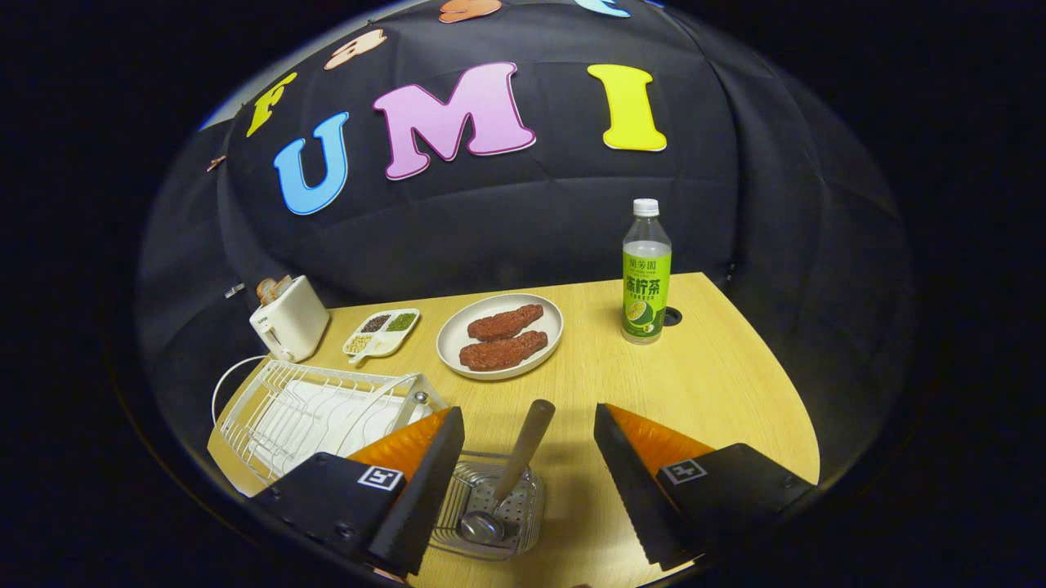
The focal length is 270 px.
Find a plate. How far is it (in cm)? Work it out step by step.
Location: (450, 339)
Edges: (437, 353), (562, 321)
Apparent size = √((562 − 437)² + (353 − 321)²) = 129 px
Actual size ≈ 19.5 cm
Depth = focal length × actual size ÷ apparent size = 270 × 19.5 ÷ 129 = 40.8 cm
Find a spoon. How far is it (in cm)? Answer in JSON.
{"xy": [510, 477], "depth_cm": 12.7}
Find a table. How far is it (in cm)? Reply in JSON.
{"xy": [718, 385], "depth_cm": 23.4}
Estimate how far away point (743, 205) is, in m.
0.51
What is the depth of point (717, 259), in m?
0.61
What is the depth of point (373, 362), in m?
0.41
